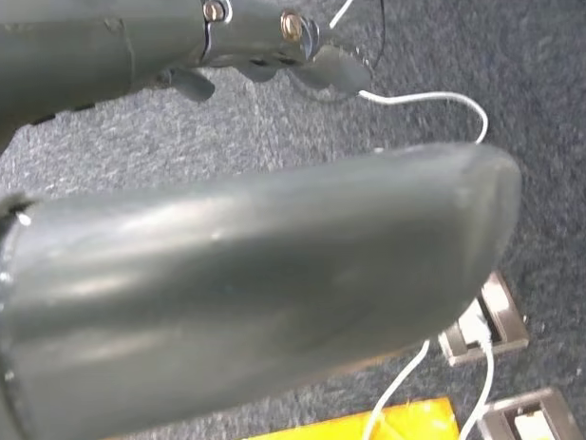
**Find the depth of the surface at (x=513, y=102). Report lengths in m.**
About 0.636 m.

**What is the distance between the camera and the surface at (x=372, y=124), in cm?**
The depth is 67.8 cm.

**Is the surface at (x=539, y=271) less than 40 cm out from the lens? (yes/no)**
No

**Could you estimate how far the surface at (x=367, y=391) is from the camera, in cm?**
It's roughly 55.9 cm from the lens.

